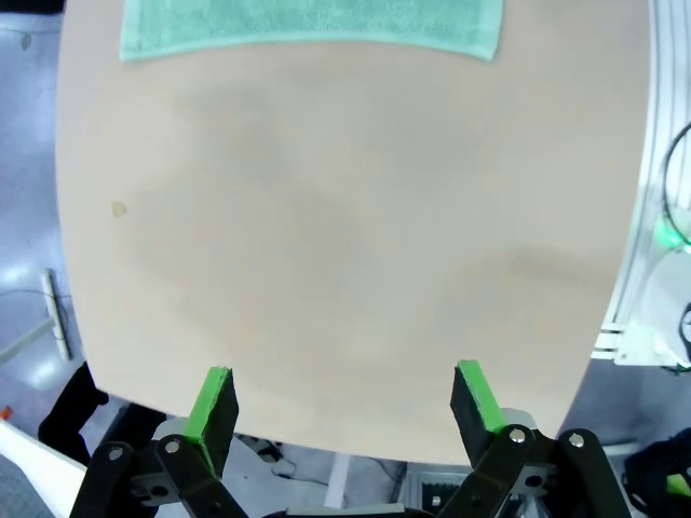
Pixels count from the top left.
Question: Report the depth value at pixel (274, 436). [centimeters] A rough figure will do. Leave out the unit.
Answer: 43

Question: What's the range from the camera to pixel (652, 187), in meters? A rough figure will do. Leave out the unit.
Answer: 0.40

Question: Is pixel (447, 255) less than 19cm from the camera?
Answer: No.

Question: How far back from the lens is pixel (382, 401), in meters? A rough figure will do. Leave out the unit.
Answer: 0.39

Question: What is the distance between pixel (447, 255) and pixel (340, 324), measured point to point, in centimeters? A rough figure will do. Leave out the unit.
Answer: 12

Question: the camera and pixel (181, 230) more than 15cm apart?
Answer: Yes.

